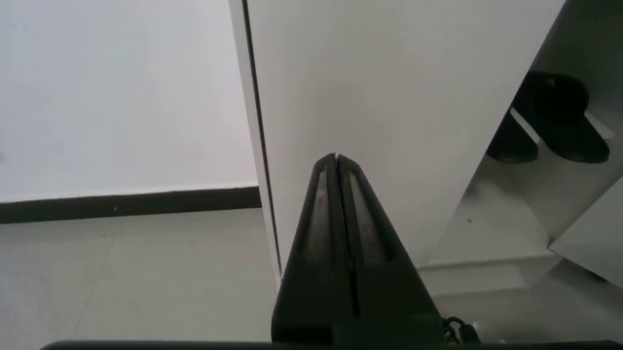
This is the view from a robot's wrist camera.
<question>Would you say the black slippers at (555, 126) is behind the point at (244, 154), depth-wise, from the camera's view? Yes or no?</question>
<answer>No</answer>
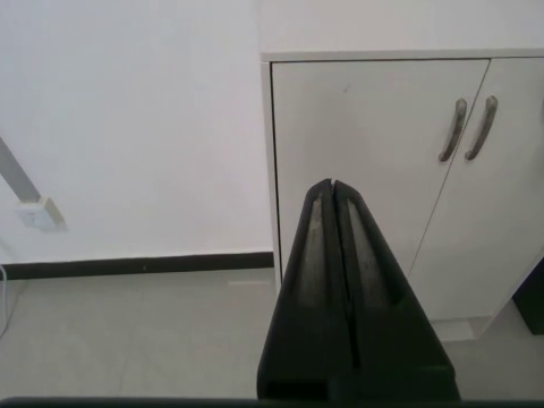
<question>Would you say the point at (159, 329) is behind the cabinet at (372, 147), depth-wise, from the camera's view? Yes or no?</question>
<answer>Yes</answer>
